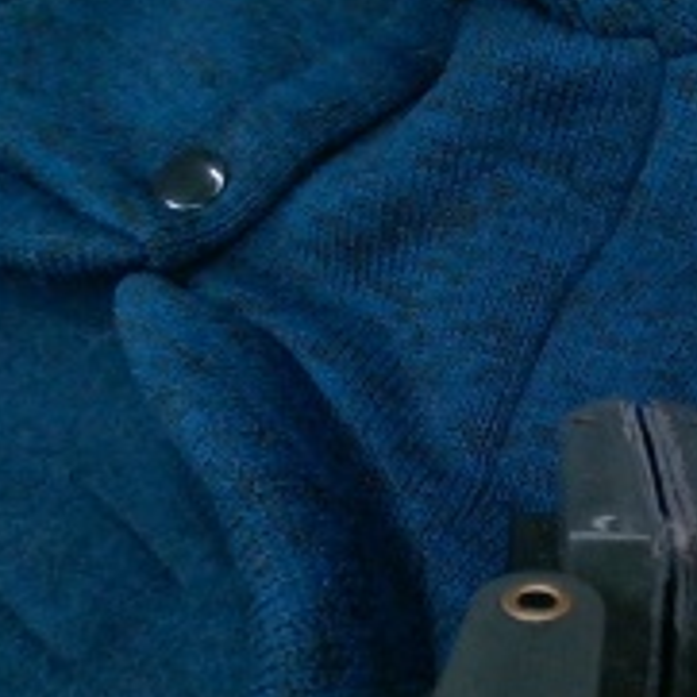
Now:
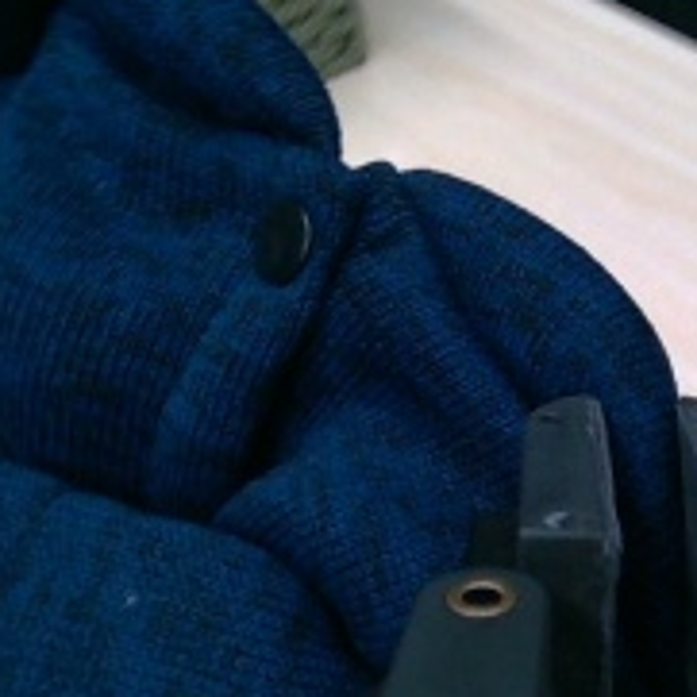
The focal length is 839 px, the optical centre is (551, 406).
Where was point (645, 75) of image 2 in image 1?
out of view
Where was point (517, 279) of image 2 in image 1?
moved
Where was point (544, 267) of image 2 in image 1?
moved
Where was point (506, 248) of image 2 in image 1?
moved
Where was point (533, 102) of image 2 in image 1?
out of view
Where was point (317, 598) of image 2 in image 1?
moved
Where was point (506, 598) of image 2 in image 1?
on the gripper
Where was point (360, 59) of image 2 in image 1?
out of view
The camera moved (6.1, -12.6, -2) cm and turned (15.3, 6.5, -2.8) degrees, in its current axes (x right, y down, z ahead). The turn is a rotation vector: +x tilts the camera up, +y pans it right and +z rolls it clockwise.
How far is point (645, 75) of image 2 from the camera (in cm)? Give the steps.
Same point in image 1: out of view, so can't triangulate
Depth ≈ 40.0 cm
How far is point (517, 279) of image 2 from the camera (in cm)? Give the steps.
Same point in image 1: it moved, so can't triangulate
Depth ≈ 11.1 cm
